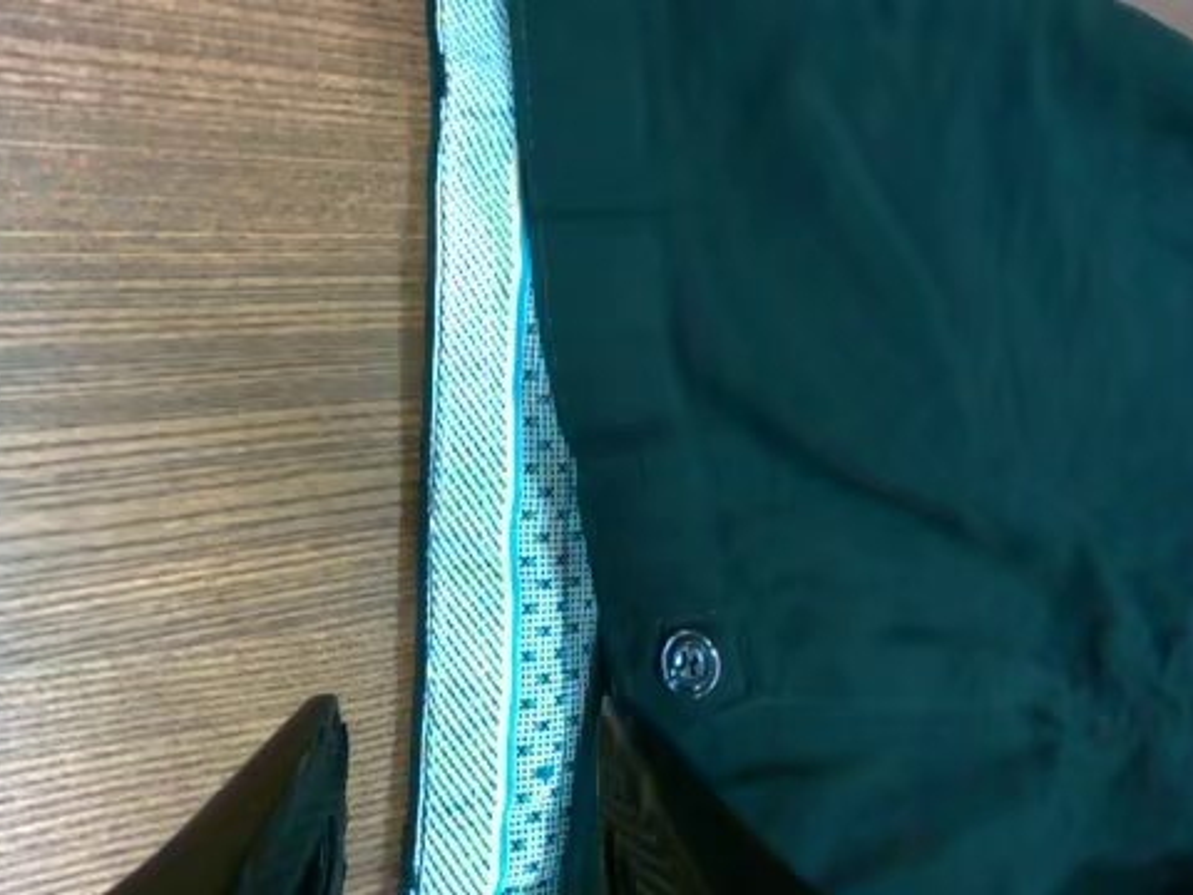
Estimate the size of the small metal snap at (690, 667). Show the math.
Actual size ≈ 1.5 cm
Edge pixels: (690, 630), (690, 697)
Size in the image = 697 − 630 = 67 px
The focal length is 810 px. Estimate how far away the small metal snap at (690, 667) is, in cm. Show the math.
Distance = focal length × actual size ÷ size in the image = 810 × 1.5 ÷ 67 = 18.1 cm
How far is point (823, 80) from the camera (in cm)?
20.9
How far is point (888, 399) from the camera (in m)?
0.213
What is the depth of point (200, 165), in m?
0.150
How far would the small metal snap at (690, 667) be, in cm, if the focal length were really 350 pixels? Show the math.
Distance = focal length × actual size ÷ size in the image = 350 × 1.5 ÷ 67 = 7.8 cm
